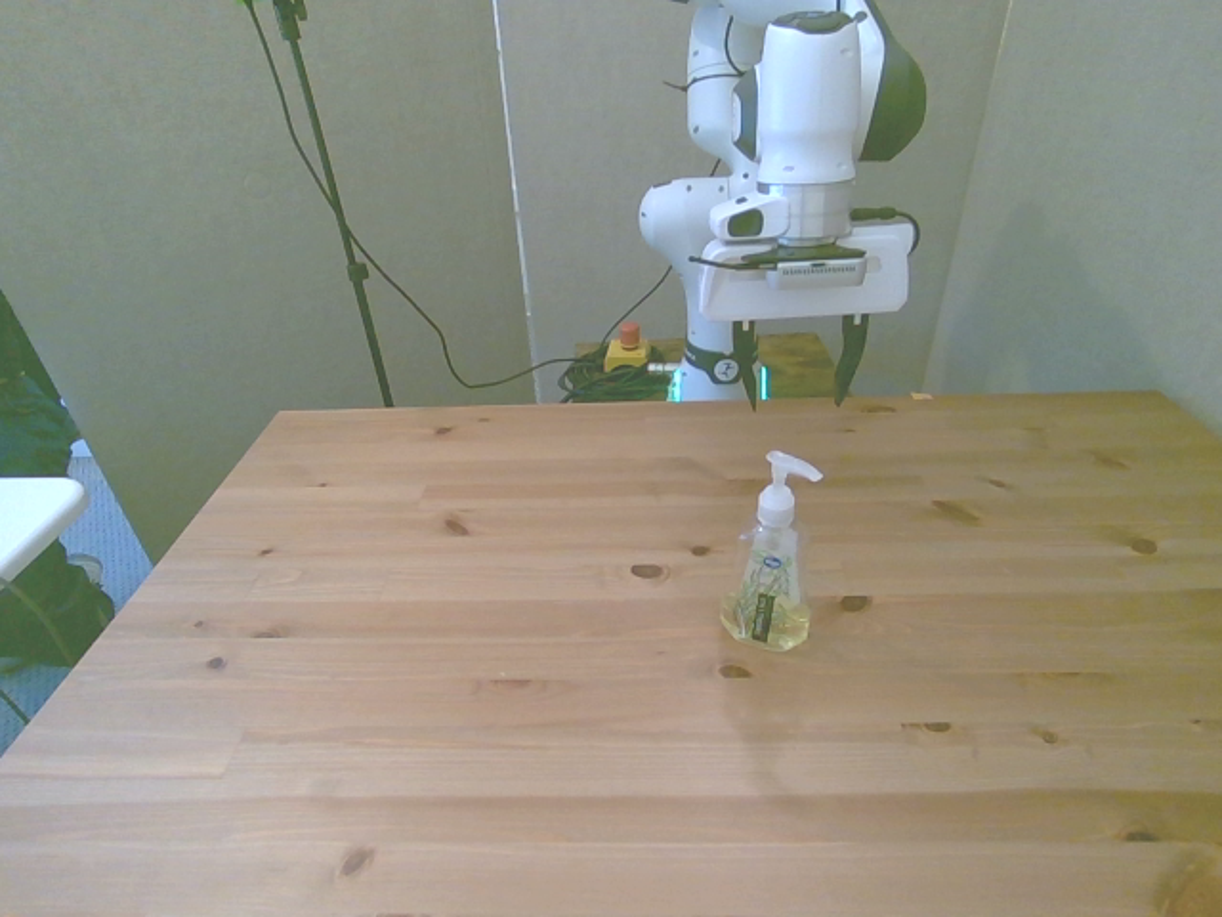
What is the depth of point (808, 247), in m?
0.69
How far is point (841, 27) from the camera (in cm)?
60.9
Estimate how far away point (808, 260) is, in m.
0.70
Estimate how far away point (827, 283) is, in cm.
71.2
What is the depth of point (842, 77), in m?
0.61
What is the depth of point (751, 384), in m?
0.77
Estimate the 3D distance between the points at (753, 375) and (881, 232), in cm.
17.5
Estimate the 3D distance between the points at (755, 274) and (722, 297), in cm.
3.6
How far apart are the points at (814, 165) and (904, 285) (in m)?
0.15
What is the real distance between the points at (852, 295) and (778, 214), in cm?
11.3
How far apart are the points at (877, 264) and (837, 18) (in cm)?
20.8
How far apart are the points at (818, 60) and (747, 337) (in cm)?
24.4
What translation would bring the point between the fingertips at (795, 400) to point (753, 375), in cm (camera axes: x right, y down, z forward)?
-4.8, -2.3, -2.4
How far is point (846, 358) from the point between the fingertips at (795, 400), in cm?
6.7
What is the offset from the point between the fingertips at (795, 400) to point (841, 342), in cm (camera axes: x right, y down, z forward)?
3.6, -5.3, -3.9
